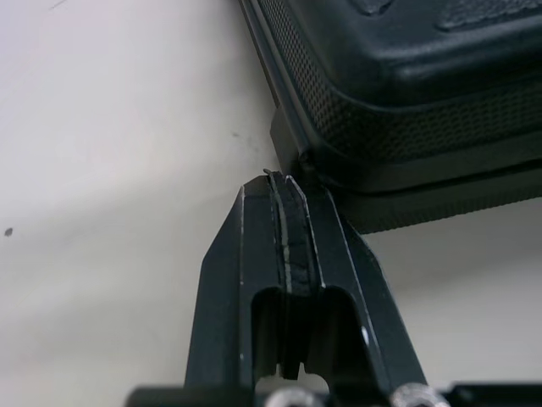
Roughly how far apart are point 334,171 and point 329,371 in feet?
0.132

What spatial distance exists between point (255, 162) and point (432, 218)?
0.058 metres

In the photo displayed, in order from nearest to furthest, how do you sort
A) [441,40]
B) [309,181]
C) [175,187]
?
1. [441,40]
2. [309,181]
3. [175,187]

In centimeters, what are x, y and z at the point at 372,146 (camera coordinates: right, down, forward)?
(1.9, -1.1, 6.4)

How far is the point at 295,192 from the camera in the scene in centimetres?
7.3

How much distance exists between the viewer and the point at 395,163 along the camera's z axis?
6.7 centimetres

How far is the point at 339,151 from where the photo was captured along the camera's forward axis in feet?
0.223

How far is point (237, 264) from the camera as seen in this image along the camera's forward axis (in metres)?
0.059

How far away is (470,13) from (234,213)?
0.188ft

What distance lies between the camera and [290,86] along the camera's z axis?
8.7cm

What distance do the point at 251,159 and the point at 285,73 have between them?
0.034 metres

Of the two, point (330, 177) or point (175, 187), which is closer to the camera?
point (330, 177)

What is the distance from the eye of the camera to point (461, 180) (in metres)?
0.076

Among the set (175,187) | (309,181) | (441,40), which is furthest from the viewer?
(175,187)

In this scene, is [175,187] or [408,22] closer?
[408,22]

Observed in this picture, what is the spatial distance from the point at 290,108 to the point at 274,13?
32 millimetres

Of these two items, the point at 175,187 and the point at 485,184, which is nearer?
the point at 485,184

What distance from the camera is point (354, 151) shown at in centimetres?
6.6

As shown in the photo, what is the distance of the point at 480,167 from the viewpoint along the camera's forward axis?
7.3cm

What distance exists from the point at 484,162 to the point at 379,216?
26 millimetres

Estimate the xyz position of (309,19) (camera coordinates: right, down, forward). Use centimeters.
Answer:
(0.8, -3.9, 7.1)

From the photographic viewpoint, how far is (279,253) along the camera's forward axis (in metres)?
0.060

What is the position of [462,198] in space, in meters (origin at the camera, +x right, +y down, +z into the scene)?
(0.048, -0.001, 0.082)
